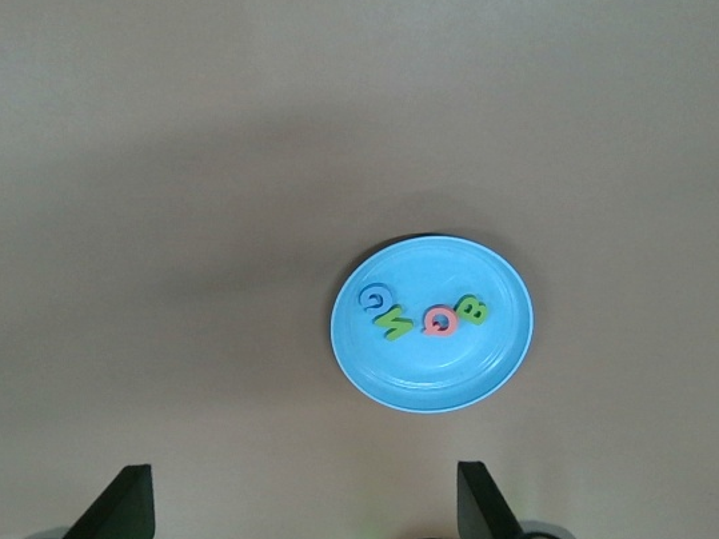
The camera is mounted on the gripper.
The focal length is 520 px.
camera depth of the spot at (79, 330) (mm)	539
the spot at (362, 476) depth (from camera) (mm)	617
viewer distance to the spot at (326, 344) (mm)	546
